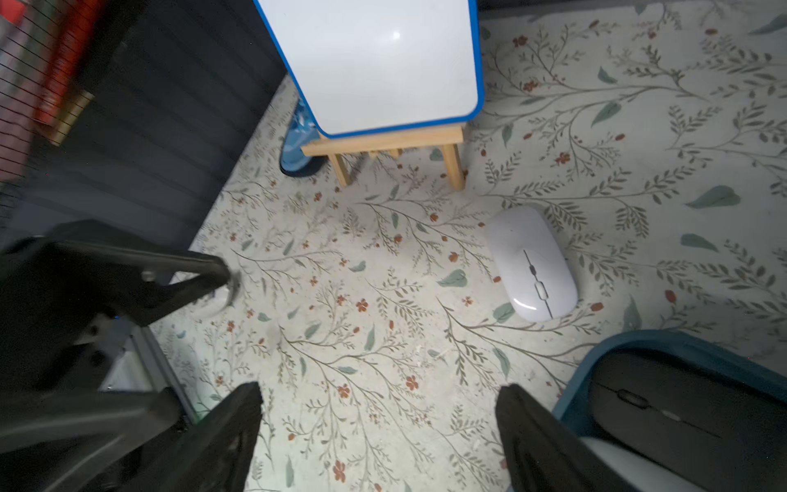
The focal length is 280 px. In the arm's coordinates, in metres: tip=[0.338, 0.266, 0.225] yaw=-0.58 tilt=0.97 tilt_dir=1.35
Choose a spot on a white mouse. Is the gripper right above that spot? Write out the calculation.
White mouse: pixel (539, 282)
Going straight down, the gripper lands at: (482, 384)
Offset right in the picture ≈ 0.066 m
Offset up in the picture ≈ 0.084 m
Picture right, in the arm's axes = (cos(yaw), sin(yaw)) = (cos(-0.58), sin(-0.58)) = (0.836, -0.548)
Picture up, in the arm's axes = (-sin(yaw), cos(yaw)) = (0.548, 0.836)
Move = offset right * picture right + offset up * picture up = 0.066 * (0.836, -0.548) + 0.084 * (0.548, 0.836) = (0.101, 0.034) m
Goal = tip + move = (0.338, 0.266) + (0.101, 0.034) = (0.439, 0.300) m
Distance to move = sqrt(0.101^2 + 0.034^2) = 0.107 m
Lined up (within 0.02 m)? 0.107 >= 0.02, so no
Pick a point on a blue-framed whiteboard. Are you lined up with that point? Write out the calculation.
Blue-framed whiteboard: pixel (383, 60)
Going straight down, the gripper lands at: (482, 384)
Offset right in the picture ≈ -0.031 m
Offset up in the picture ≈ 0.259 m
Picture right, in the arm's axes = (cos(yaw), sin(yaw)) = (cos(-0.58), sin(-0.58)) = (0.836, -0.548)
Picture up, in the arm's axes = (-sin(yaw), cos(yaw)) = (0.548, 0.836)
Move = offset right * picture right + offset up * picture up = -0.031 * (0.836, -0.548) + 0.259 * (0.548, 0.836) = (0.116, 0.234) m
Goal = tip + move = (0.338, 0.266) + (0.116, 0.234) = (0.454, 0.500) m
Distance to move = sqrt(0.116^2 + 0.234^2) = 0.261 m
Lined up (within 0.02 m)? 0.261 >= 0.02, so no
